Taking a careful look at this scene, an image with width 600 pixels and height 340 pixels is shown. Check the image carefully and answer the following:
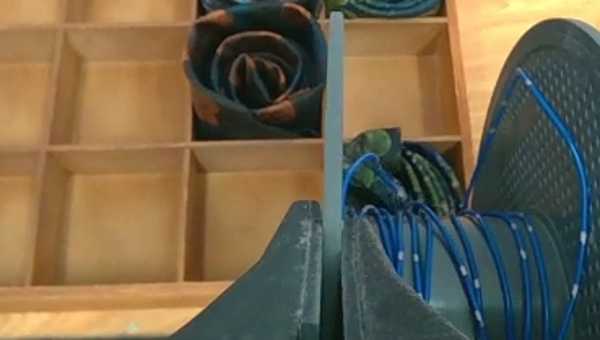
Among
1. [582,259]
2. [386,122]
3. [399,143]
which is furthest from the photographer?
[386,122]

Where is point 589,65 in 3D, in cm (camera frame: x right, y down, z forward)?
(6.9, -2.5, 16.3)

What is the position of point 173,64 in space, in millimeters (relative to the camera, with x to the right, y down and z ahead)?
(-88, -74, 492)

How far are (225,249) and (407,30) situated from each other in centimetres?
18.6

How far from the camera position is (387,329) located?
86mm

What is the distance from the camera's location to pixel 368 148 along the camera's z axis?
40.2 centimetres

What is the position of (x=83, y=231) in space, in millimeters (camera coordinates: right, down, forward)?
(-136, 39, 452)

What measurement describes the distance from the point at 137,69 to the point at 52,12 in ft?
0.257

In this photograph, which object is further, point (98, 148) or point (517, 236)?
point (98, 148)

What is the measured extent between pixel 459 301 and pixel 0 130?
1.279 ft

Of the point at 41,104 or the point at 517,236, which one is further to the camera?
the point at 41,104

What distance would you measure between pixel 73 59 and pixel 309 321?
425 millimetres

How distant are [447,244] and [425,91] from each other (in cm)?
31.5

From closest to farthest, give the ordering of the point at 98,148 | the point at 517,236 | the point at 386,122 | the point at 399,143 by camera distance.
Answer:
the point at 517,236 → the point at 399,143 → the point at 98,148 → the point at 386,122

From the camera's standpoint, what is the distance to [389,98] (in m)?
0.485

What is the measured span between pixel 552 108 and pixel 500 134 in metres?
0.036

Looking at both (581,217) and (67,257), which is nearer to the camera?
(581,217)

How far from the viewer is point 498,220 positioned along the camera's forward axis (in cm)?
18.7

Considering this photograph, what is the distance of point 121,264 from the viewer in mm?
445

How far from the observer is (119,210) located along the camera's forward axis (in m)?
0.457

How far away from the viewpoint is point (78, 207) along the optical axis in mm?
458

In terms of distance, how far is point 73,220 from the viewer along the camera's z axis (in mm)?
455

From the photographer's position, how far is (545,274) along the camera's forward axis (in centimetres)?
17.1
